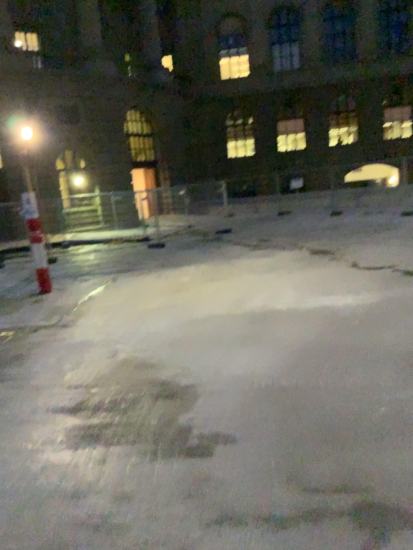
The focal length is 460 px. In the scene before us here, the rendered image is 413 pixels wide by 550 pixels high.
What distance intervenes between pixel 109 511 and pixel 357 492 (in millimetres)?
1308

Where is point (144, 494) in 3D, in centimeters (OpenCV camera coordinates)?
(-34, 126, 256)

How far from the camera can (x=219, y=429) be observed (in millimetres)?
3162

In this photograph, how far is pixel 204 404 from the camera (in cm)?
357

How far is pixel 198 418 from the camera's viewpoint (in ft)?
11.0

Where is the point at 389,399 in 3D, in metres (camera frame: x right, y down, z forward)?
(1.34, 0.95, 3.34)

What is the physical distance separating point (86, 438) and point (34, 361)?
191 cm

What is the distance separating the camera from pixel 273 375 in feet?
13.0

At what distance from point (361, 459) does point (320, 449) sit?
251 mm

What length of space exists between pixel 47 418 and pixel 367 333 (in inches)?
126

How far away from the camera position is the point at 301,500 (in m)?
2.37

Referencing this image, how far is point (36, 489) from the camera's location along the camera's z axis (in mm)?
2684

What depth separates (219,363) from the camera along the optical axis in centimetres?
436

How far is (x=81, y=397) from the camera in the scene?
3.91 metres

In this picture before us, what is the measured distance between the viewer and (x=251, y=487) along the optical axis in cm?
251

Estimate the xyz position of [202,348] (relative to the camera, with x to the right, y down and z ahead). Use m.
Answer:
(-0.03, 0.83, 4.81)
